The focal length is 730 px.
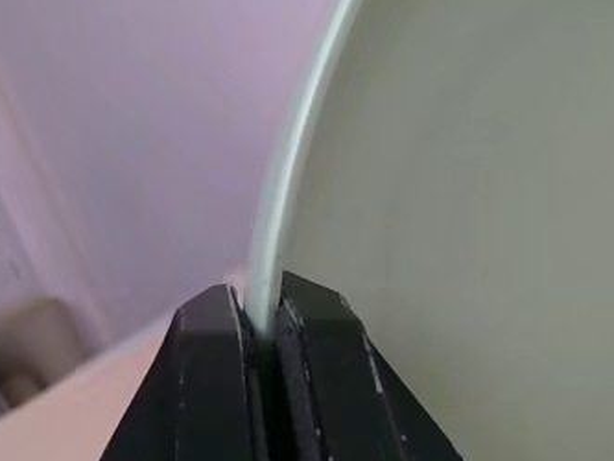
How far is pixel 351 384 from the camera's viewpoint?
0.07 metres

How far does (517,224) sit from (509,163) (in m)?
0.01

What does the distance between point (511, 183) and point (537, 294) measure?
2.0cm

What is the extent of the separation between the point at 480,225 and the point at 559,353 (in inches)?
1.17

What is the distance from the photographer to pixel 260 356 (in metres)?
0.08

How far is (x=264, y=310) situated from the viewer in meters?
0.08

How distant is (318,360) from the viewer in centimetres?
7.4

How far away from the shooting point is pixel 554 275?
0.439 feet

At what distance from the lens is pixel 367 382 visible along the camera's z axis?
0.238 ft

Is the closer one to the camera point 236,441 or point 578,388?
point 236,441

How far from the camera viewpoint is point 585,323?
139mm

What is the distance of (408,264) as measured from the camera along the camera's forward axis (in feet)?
0.39

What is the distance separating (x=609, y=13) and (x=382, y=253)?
62 mm

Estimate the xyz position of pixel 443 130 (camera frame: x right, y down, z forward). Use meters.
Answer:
(0.021, -0.016, 0.120)

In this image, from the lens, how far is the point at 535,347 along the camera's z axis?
13.3 centimetres

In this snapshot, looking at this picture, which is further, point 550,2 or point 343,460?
point 550,2

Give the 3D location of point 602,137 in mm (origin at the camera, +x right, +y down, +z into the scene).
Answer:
(51, -16, 138)

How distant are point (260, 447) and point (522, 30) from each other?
0.09 m

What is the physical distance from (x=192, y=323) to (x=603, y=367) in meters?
0.10

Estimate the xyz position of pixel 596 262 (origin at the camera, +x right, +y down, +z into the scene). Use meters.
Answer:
(0.051, 0.006, 0.139)
